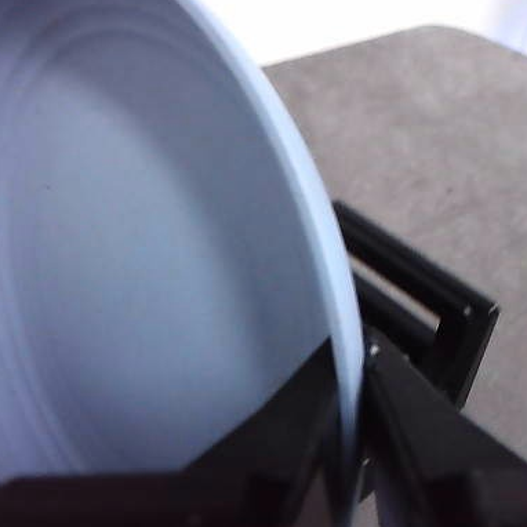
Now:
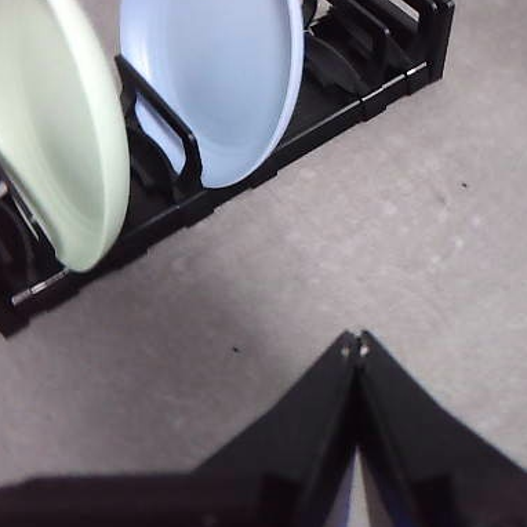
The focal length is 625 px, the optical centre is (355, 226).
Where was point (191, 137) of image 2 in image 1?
out of view
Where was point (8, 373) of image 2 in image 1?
out of view
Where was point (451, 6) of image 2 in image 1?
[495, 311]
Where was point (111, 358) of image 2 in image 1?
out of view
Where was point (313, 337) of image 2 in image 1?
out of view
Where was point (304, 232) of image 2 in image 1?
out of view
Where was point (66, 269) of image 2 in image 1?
out of view
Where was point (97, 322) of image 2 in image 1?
out of view
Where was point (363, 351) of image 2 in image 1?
on the gripper
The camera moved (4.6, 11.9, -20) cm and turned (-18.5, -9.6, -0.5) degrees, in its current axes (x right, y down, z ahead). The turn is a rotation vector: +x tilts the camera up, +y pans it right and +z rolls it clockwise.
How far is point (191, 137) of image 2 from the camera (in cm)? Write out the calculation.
Same point in image 1: out of view, so can't triangulate
Estimated depth ≈ 41.9 cm
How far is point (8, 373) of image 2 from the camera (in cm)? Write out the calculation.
Same point in image 1: out of view, so can't triangulate
Estimated depth ≈ 40.1 cm
